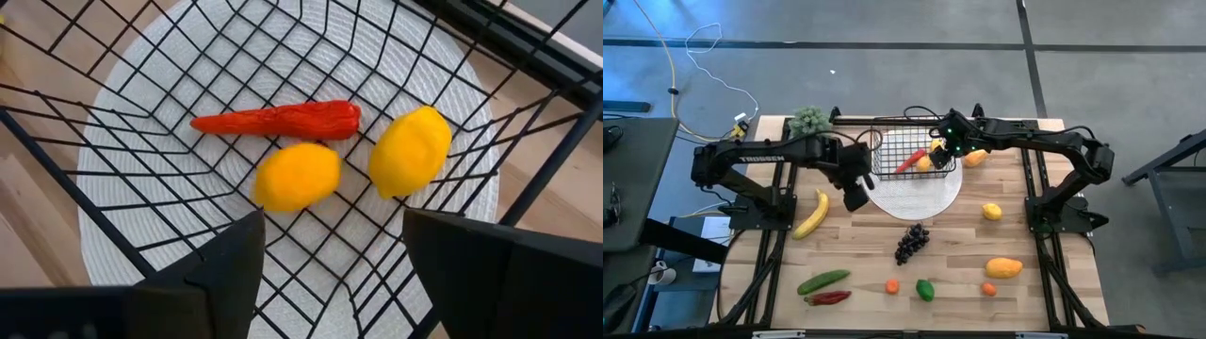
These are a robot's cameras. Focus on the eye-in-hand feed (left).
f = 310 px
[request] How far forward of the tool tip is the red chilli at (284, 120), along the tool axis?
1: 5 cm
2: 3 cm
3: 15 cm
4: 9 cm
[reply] 3
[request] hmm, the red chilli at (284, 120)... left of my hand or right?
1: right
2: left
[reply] 2
